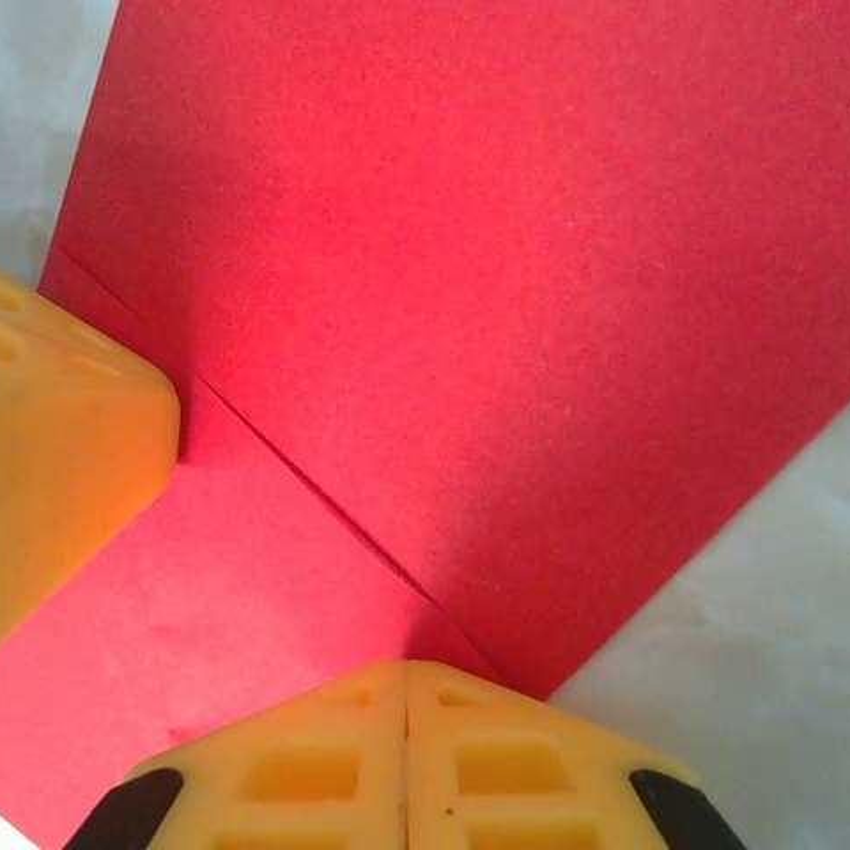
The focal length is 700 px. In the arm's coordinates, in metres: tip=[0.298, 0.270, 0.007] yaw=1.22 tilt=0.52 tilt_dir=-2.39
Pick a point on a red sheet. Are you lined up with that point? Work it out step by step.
Red sheet: at (526, 275)
Where the gripper would land: (412, 695)
Gap right in the picture: about 0.015 m
Gap up in the picture: about 0.055 m
Picture right, in the arm's axes = (cos(yaw), sin(yaw)) = (cos(1.22), sin(1.22)) = (0.344, 0.939)
Picture up, in the arm's axes = (-sin(yaw), cos(yaw)) = (-0.939, 0.344)
Move = gap right * picture right + gap up * picture up = 0.015 * (0.344, 0.939) + 0.055 * (-0.939, 0.344) = (-0.046, 0.033) m
New position = tip + move = (0.298, 0.270) + (-0.046, 0.033) = (0.252, 0.303) m
Length of the move = sqrt((-0.046)^2 + 0.033^2) = 0.057 m
Lined up (within 0.02 m)? 0.057 >= 0.02, so no
